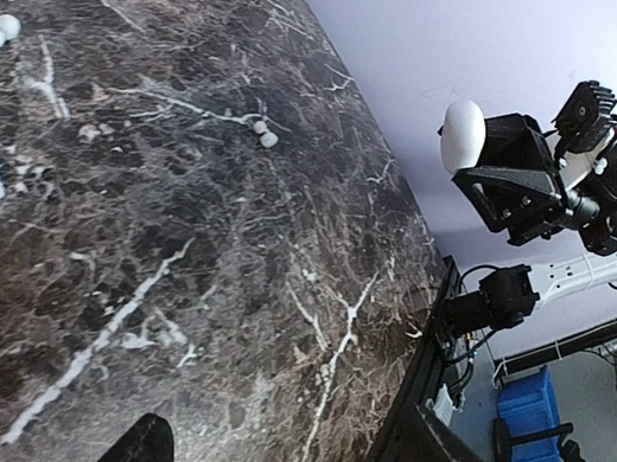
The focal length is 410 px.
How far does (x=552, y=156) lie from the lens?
0.297 meters

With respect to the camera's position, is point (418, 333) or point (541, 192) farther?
point (418, 333)

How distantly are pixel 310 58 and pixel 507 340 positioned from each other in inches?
28.21

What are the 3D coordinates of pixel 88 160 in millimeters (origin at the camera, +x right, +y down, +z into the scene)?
(-131, -42, 216)

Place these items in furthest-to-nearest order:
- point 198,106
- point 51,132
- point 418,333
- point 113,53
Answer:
1. point 418,333
2. point 198,106
3. point 113,53
4. point 51,132

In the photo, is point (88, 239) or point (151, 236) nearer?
point (88, 239)

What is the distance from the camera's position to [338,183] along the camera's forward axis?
49.1 cm

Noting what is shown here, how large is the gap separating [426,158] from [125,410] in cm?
74.0

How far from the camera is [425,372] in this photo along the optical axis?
1.648 feet

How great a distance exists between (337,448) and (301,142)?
319 mm

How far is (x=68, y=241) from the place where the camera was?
0.188m

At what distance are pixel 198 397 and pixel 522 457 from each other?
814 mm

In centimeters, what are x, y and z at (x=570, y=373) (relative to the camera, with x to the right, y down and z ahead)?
(68.9, 37.4, 87.3)

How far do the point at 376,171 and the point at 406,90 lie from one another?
0.846 feet

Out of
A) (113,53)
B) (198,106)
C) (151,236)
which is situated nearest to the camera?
(151,236)

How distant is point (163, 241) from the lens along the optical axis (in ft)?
0.800

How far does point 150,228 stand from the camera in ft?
0.785

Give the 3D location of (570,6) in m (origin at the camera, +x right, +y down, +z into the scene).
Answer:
(0.510, -0.418, 0.586)

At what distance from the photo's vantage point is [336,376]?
340 millimetres

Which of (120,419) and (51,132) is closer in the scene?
(120,419)

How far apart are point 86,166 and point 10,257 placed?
7.7 cm

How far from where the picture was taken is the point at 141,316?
0.693 feet

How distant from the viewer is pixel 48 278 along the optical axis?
0.172 m
